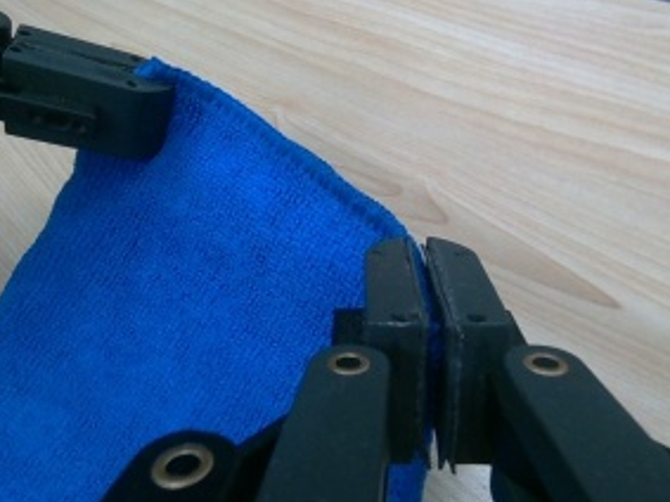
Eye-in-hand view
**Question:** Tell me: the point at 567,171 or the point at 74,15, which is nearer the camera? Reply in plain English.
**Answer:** For the point at 567,171 versus the point at 74,15, closer to the camera is the point at 567,171.

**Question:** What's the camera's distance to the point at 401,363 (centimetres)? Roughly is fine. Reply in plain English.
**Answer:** The point at 401,363 appears at a camera distance of 7 cm.

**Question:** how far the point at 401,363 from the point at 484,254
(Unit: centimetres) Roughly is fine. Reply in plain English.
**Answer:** The segment joining the point at 401,363 and the point at 484,254 has a length of 14 cm.

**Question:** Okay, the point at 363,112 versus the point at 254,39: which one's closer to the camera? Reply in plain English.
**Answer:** Of the point at 363,112 and the point at 254,39, nearest the camera position is the point at 363,112.

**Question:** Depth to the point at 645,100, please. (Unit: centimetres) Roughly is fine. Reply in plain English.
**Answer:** The point at 645,100 is at a depth of 23 cm.

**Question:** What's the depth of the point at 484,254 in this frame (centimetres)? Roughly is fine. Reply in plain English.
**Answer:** The point at 484,254 lies at roughly 20 cm from the camera.

